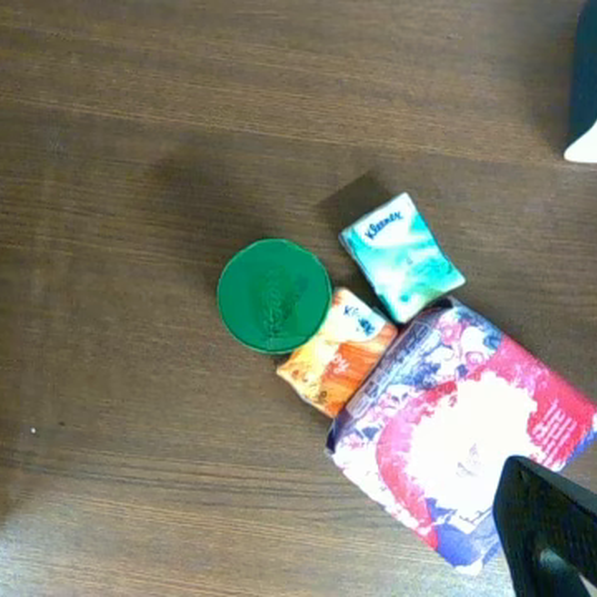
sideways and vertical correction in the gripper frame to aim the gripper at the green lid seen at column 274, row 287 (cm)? right by 2 cm, down by 6 cm
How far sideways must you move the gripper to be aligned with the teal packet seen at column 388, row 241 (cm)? right by 10 cm
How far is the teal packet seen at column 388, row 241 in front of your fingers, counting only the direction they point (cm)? 27 cm
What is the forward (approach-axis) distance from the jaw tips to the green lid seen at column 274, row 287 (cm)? 21 cm
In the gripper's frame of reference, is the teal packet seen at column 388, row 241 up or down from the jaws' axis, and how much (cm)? down by 5 cm
